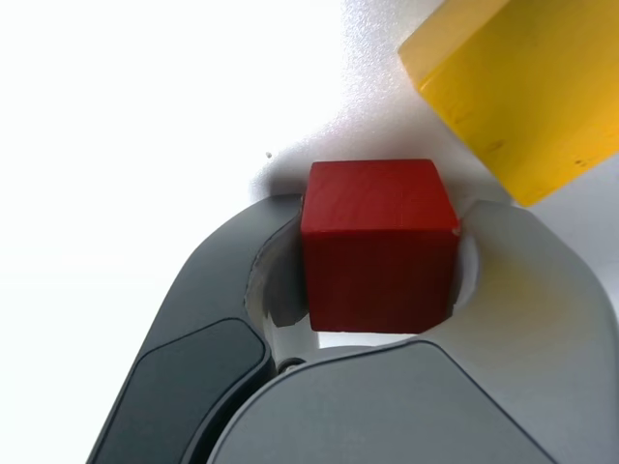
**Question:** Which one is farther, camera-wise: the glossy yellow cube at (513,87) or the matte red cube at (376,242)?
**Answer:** matte red cube

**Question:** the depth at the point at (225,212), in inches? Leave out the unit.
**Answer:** 5.6

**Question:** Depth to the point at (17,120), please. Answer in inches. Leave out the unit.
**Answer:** 5.1

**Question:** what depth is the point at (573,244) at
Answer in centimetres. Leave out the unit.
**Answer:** 13.7

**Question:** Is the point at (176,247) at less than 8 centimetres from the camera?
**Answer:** Nope

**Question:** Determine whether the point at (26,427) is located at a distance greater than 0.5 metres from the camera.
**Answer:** Nope

